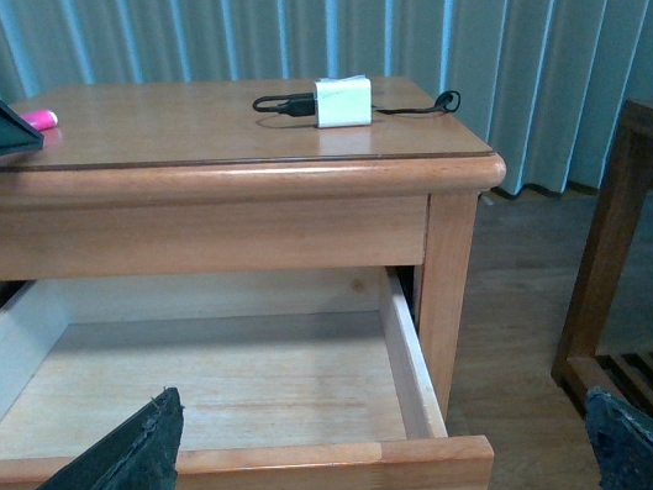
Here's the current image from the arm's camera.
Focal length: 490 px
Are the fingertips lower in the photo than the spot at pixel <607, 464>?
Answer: No.
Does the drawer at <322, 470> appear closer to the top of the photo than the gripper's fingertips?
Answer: No.
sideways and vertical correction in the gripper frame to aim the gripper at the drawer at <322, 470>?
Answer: Left by 1.5 cm, down by 12.6 cm.
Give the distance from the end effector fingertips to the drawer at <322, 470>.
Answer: 15.4 cm.
